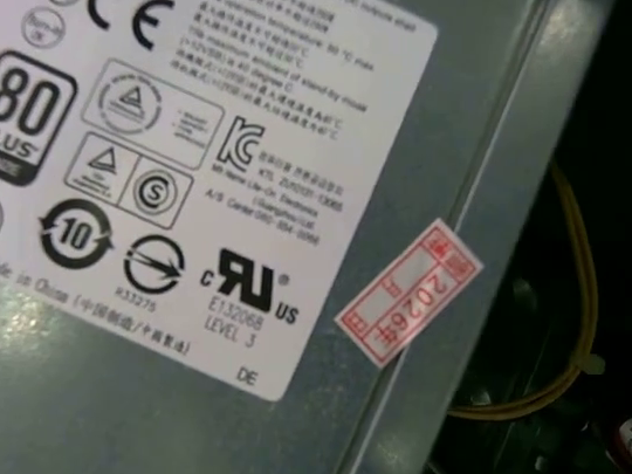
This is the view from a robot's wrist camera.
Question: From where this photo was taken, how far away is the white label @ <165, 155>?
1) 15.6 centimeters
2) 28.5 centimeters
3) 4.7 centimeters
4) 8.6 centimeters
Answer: 3

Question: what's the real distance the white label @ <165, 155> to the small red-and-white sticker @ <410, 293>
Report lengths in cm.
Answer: 2.9 centimeters.

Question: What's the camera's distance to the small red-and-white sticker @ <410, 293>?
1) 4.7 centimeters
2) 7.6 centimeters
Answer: 1

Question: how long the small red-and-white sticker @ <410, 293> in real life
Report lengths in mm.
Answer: 15 millimeters.

